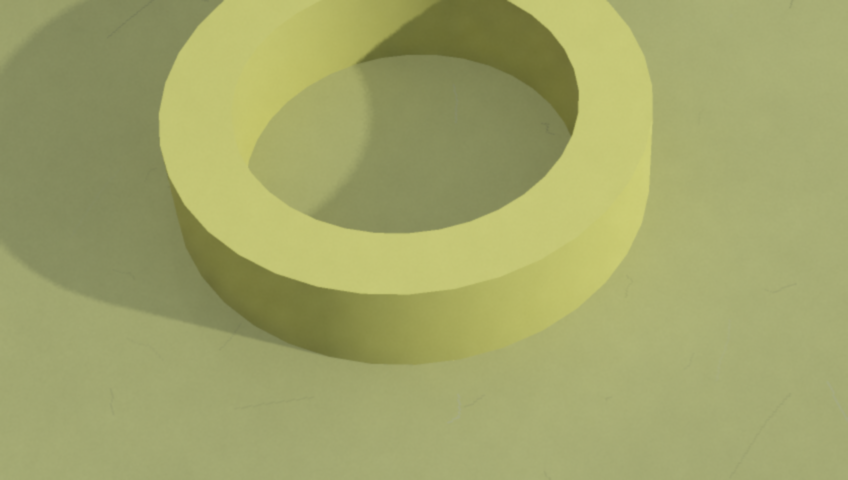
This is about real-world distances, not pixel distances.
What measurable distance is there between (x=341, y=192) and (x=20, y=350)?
8.0 cm

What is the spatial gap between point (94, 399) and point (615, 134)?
0.405 feet

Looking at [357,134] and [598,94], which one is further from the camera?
[357,134]

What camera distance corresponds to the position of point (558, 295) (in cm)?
40.4

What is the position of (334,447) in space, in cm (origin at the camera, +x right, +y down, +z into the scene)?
(-1.8, 4.2, 39.4)

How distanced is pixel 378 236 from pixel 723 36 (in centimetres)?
11.4

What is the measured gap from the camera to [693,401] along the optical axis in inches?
15.58

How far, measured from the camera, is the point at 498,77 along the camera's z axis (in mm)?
458

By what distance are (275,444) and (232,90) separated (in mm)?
82

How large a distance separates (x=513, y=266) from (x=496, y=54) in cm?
8.2

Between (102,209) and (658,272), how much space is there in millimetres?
126

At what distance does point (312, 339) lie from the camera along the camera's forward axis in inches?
15.97

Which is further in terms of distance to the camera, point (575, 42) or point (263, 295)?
point (575, 42)

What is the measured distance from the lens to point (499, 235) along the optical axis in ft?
1.30

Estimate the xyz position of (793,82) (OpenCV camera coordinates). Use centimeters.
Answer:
(8.6, -3.7, 45.1)

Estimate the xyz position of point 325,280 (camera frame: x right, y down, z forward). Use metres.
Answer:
(-0.020, 0.008, 0.391)

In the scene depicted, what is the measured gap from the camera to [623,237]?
415 mm

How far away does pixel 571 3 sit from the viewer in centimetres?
43.8

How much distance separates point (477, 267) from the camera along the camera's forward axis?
0.39 metres

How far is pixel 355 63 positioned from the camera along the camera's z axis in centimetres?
46.3
